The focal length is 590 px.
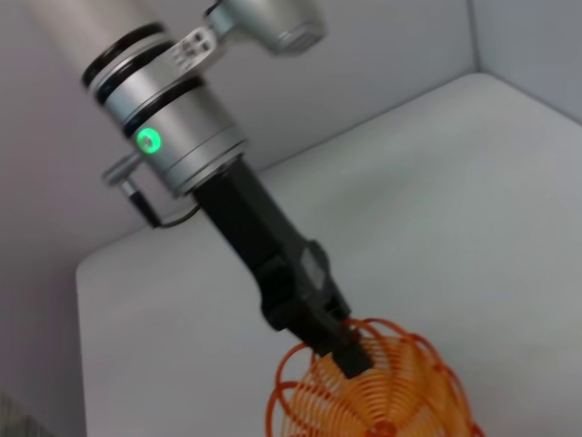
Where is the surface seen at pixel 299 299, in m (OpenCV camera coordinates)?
(0.004, 0.038, 0.279)

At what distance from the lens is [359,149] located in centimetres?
65.9

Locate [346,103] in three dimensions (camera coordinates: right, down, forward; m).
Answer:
(0.068, -0.140, 0.719)

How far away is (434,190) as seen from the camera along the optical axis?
596 millimetres

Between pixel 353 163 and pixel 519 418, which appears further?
pixel 353 163

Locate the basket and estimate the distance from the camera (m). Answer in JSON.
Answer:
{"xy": [416, 399], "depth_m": 0.292}

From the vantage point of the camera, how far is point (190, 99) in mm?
275

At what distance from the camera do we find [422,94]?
2.448 ft

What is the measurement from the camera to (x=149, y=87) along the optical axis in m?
0.27

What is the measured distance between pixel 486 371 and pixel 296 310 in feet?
0.72

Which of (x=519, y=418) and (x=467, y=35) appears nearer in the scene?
(x=519, y=418)

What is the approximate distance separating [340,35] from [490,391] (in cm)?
40.8

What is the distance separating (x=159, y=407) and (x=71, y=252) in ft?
0.95

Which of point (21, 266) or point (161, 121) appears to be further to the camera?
point (21, 266)

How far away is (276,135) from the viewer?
28.23 inches

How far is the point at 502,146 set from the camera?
60.5 cm

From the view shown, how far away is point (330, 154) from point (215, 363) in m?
0.27

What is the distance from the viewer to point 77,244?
0.72 m
